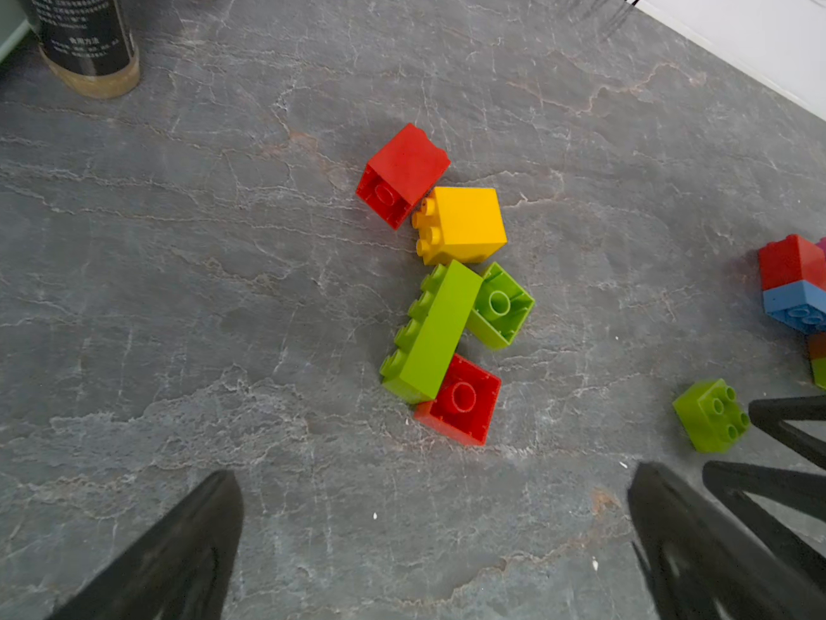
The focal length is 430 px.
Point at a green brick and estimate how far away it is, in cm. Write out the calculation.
Location: (416, 366)
Edge pixels: (409, 321), (456, 344)
Size in pixels = √((456 - 409)² + (344 - 321)²) = 52 px
Physical size ≈ 2.5 cm
Depth = focal length · physical size / size in pixels = 430 · 2.5 / 52 = 20.7 cm
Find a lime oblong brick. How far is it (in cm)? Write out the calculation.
Location: (716, 421)
Edge pixels: (686, 430), (737, 402)
Size in pixels = √((737 - 686)² + (430 - 402)²) = 58 px
Physical size ≈ 3.7 cm
Depth = focal length · physical size / size in pixels = 430 · 3.7 / 58 = 27.4 cm
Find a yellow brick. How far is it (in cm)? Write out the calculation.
Location: (458, 218)
Edge pixels: (415, 227), (502, 223)
Size in pixels = √((502 - 415)² + (227 - 223)²) = 87 px
Physical size ≈ 4.9 cm
Depth = focal length · physical size / size in pixels = 430 · 4.9 / 87 = 24.2 cm
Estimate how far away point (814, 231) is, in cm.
42.2
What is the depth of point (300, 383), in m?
0.20
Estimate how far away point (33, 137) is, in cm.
19.5
